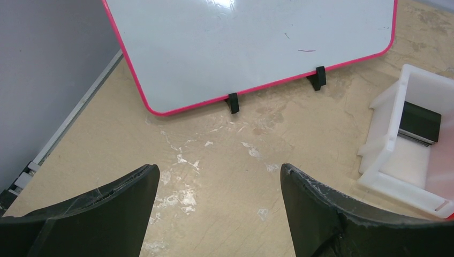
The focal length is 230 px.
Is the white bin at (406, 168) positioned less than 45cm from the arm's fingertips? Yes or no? Yes.
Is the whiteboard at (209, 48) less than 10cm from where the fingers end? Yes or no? No.
